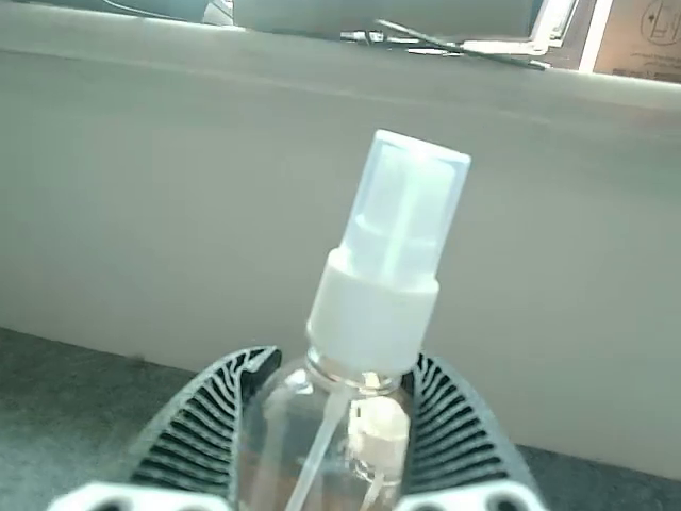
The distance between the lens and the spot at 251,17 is 0.301 metres.
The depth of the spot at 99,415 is 0.339 metres.
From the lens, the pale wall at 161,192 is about 0.365 metres away.
